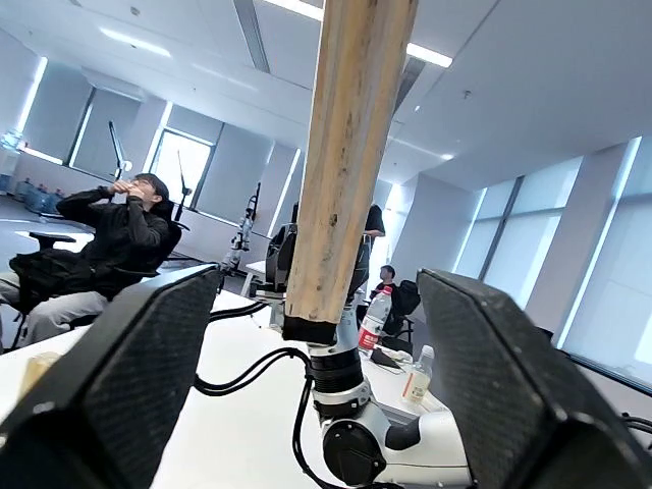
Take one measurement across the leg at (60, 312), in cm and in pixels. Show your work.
Physical size: about 12.1 cm
Edge pixels: (55, 297), (65, 323)
Size in the image = sqrt((65 - 55)^2 + (323 - 297)^2) = 28 px
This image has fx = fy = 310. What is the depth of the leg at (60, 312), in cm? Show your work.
Depth = focal length * physical size / size in the image = 310 * 12.1 / 28 = 134.0 cm
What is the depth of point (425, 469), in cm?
31.5
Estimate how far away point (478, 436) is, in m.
0.064
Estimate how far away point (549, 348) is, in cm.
5.5
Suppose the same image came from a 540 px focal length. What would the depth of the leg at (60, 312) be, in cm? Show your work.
Depth = focal length * physical size / size in the image = 540 * 12.1 / 28 = 233.4 cm
